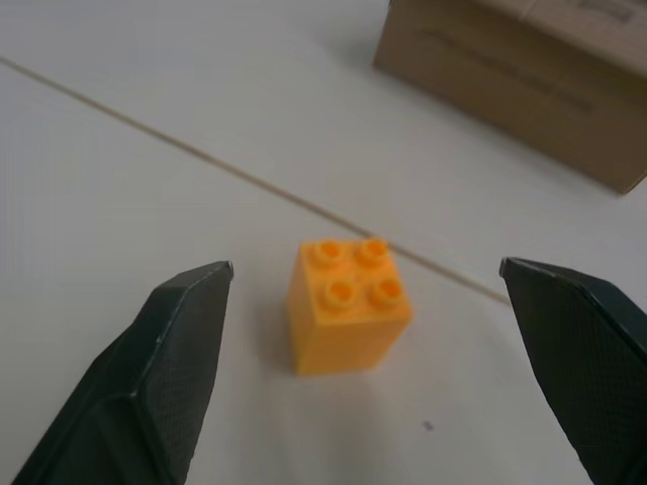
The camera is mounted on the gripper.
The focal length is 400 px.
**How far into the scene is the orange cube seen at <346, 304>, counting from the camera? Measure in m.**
The orange cube seen at <346, 304> sits about 0.114 metres away.

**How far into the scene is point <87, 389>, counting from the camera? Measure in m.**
Point <87, 389> sits about 0.056 metres away.

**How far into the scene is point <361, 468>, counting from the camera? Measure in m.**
Point <361, 468> sits about 0.117 metres away.

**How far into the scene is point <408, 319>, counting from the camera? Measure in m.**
Point <408, 319> sits about 0.120 metres away.

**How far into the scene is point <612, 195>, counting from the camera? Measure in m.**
Point <612, 195> sits about 0.272 metres away.

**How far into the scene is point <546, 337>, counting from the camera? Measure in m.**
Point <546, 337> sits about 0.081 metres away.

